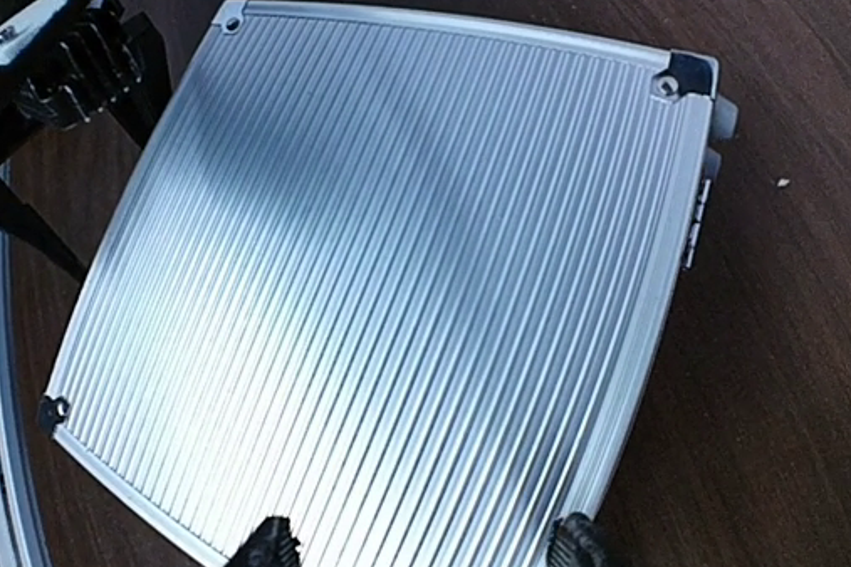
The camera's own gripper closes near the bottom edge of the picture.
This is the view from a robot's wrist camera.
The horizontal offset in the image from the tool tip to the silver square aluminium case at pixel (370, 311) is 1.4 centimetres to the left.
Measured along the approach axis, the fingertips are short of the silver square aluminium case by 7.6 centimetres.
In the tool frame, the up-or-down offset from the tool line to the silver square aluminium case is 0.4 centimetres up.
